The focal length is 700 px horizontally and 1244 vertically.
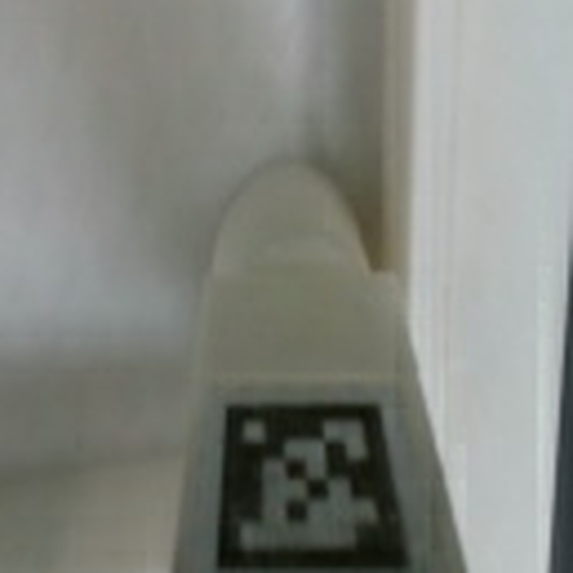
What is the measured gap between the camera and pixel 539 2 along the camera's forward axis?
11.5 centimetres

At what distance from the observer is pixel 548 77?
0.387 ft

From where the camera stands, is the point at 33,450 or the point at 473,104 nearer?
the point at 473,104

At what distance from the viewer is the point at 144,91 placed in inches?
5.20

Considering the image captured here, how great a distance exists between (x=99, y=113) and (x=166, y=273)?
0.02 metres

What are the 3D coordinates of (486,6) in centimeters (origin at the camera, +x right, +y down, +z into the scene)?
(3.2, -2.5, 11.5)

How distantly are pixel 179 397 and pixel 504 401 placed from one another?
0.06 metres

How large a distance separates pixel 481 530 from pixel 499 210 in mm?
36

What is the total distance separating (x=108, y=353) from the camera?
0.14m

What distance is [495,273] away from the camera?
0.12 metres

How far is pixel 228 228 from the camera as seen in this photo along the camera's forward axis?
123mm

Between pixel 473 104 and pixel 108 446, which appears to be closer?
pixel 473 104

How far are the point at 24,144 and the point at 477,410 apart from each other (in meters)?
0.09

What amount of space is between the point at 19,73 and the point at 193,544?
0.08 meters

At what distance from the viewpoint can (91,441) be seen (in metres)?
0.15

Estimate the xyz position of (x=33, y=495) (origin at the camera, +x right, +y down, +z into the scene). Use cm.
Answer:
(-5.1, 2.4, 14.0)

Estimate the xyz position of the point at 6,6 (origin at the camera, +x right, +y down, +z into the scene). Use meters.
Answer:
(-0.051, -0.029, 0.127)

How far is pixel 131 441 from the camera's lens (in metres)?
0.14

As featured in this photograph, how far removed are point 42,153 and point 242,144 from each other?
38 mm

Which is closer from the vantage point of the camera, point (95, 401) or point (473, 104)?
point (473, 104)

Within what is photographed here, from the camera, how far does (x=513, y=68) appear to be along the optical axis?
0.12 m
